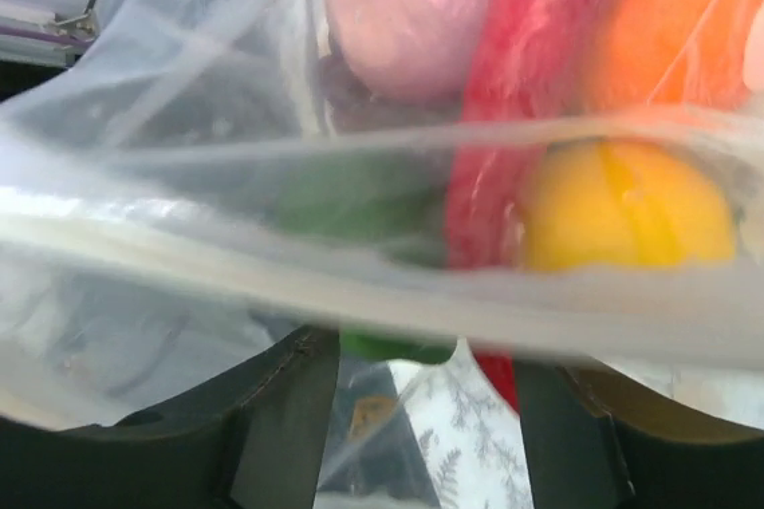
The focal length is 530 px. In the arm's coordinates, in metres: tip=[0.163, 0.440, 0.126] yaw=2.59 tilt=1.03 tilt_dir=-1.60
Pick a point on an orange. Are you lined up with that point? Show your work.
Orange: pixel (618, 201)
Where the gripper would land, going straight down: (581, 292)
Error right in the picture: about 0.042 m
Error up in the picture: about 0.034 m
Picture right, in the arm's axes = (cos(yaw), sin(yaw)) = (cos(2.59), sin(2.59)) = (-0.852, 0.524)
Picture up, in the arm's axes = (-sin(yaw), cos(yaw)) = (-0.524, -0.852)
Move = error right * picture right + error up * picture up = 0.042 * (-0.852, 0.524) + 0.034 * (-0.524, -0.852) = (-0.054, -0.007) m
New position = tip + move = (0.163, 0.440) + (-0.054, -0.007) = (0.109, 0.433) m
Distance to move = sqrt((-0.054)^2 + (-0.007)^2) = 0.054 m
Lined up (within 0.02 m)? 0.054 >= 0.02, so no
